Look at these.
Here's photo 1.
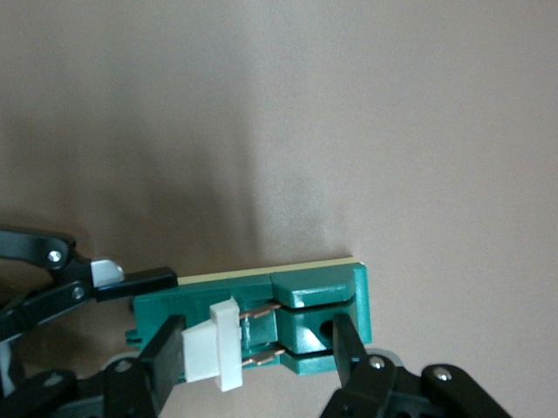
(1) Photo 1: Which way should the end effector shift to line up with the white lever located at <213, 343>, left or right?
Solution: left
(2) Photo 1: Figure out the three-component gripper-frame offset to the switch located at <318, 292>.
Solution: 28 millimeters to the right, 23 millimeters up and 7 millimeters back
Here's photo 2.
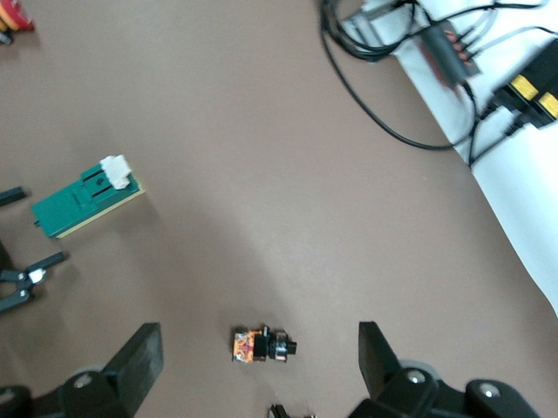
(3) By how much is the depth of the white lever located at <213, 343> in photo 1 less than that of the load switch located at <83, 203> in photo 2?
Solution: 254 millimeters
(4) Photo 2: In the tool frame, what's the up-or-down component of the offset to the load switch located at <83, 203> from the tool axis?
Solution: 40 millimeters up
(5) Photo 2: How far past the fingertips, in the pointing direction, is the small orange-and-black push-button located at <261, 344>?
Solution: about 227 millimeters
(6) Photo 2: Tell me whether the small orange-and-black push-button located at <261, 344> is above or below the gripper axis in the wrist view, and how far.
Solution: 129 millimeters down
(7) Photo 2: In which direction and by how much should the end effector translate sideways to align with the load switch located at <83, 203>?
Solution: 223 millimeters to the left
